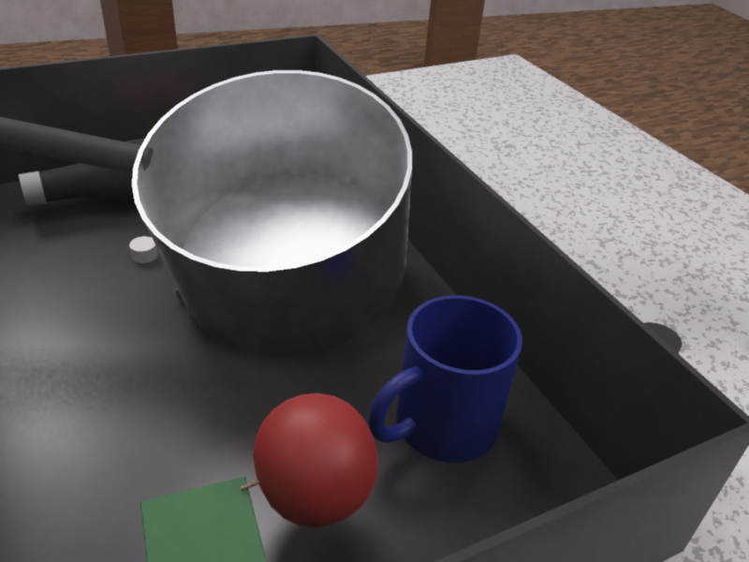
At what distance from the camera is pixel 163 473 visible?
45.9cm

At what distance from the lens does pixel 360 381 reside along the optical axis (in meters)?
0.53

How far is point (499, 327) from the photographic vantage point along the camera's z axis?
0.48 meters

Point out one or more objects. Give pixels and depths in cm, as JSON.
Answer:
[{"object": "mug", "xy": [447, 395], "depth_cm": 44.1}, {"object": "pot", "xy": [267, 204], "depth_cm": 62.9}]

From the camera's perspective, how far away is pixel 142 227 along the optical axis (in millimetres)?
673

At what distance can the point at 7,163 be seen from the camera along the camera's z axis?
27.81 inches

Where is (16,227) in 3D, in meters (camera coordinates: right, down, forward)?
(-0.336, -0.051, 0.660)

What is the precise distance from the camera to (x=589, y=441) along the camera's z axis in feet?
1.63

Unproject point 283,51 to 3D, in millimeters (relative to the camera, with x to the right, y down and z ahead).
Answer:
(-100, -250, 768)

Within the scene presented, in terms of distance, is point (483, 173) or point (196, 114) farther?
point (483, 173)

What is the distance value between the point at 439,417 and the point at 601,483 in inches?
4.83

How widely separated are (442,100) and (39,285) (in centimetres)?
57.0

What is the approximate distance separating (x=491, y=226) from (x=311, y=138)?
18.1 centimetres

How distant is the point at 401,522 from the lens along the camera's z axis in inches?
17.41

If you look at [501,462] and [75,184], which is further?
[75,184]

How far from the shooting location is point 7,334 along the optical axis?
549mm

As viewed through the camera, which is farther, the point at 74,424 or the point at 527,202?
the point at 527,202

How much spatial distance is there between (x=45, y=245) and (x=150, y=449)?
0.874ft
